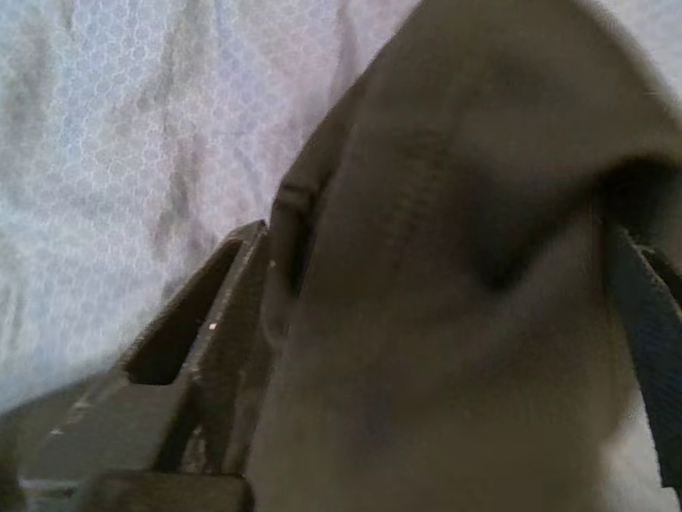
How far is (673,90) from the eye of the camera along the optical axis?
0.23 meters

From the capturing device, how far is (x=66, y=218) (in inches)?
9.57

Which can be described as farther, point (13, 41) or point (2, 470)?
point (13, 41)

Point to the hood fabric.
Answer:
[486,207]

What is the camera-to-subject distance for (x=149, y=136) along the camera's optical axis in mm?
247

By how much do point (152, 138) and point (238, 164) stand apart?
0.04m

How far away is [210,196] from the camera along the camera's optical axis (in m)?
0.24

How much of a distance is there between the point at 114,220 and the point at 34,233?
0.04 meters

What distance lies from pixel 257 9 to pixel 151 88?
6.2 centimetres

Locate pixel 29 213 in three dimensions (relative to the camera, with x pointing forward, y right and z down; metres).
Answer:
(0.244, -0.141, -0.019)

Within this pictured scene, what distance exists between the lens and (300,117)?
0.24 metres

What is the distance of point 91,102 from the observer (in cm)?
24.5

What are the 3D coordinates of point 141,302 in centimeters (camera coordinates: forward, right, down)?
(23.6, -8.8, 2.1)

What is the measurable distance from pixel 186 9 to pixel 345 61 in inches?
3.09

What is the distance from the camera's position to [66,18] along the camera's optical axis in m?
0.25

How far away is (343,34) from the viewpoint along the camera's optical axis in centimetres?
24.0
